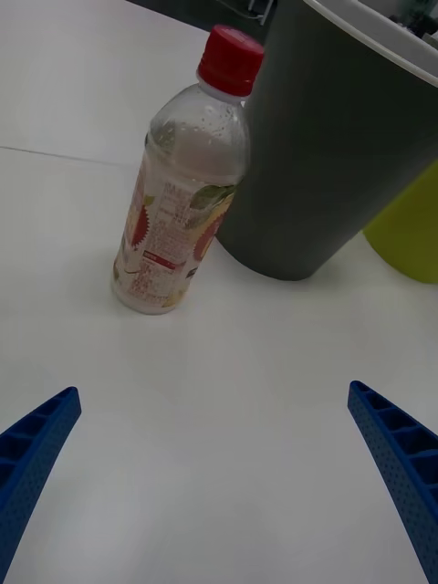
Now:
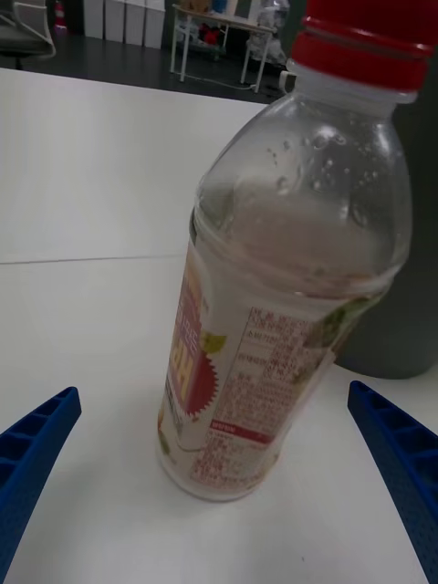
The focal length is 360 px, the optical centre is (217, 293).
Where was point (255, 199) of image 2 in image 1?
[172, 130]
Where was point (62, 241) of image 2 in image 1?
[56, 140]
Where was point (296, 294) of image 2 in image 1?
[185, 177]
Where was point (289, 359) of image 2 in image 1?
[183, 214]
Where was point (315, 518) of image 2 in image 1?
[198, 331]
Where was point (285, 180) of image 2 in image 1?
[184, 124]
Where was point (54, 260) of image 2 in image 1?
[50, 154]
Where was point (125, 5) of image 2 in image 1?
out of view
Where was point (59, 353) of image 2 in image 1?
[52, 217]
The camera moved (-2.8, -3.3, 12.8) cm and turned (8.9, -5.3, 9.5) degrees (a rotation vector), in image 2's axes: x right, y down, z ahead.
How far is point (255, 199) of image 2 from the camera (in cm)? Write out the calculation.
Match in image 1: (172, 130)
Lens distortion: small
Without the rotation = (172, 130) rotated by (-8.9, 5.3, -9.5) degrees = (187, 201)
Disparity in x = 187 − 255 = -68 px
Pixels from centre = 187 − 217 = -30 px
Depth = (focal length × move right − pixels from centre × move ahead) / disparity = (360 × (-2.8) − (-30) × 12.8) / (-68) = (-1008 − (-384)) / (-68) = -624 / (-68) = 9.2 cm
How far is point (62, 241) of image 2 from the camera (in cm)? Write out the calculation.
Match in image 1: (56, 140)
Lens distortion: small
Without the rotation = (56, 140) rotated by (-8.9, 5.3, -9.5) degrees = (84, 230)
Disparity in x = 84 − 62 = 22 px
Pixels from centre = 84 − 217 = -133 px
Depth = (focal length × move right − pixels from centre × move ahead) / disparity = (360 × (-2.8) − (-133) × 12.8) / 22 = (-1008 − (-1702.4)) / 22 = 694.4 / 22 = 31.6 cm
